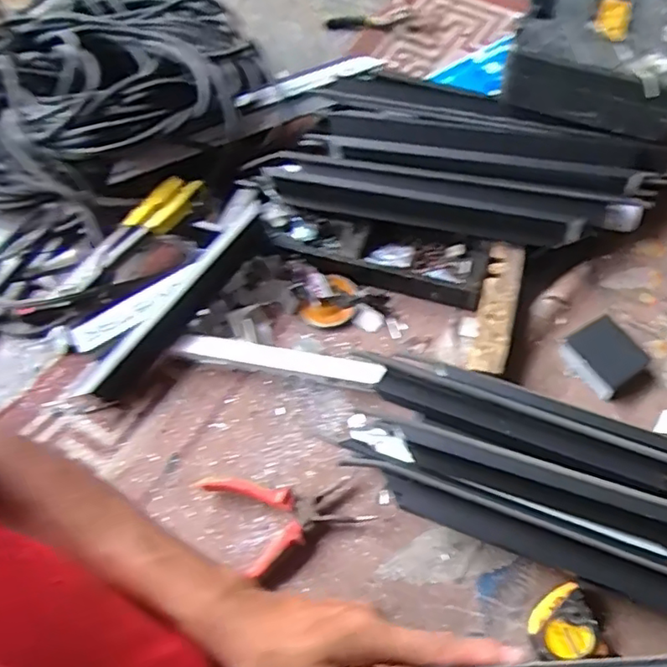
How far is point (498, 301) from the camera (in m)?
0.759
